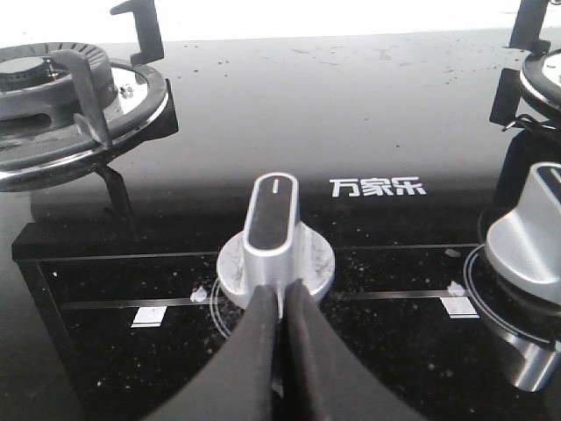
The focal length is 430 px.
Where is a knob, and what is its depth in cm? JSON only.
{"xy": [277, 250], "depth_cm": 13.0}
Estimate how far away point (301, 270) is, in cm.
14.7
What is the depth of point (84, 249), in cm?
19.5
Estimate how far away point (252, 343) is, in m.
0.078
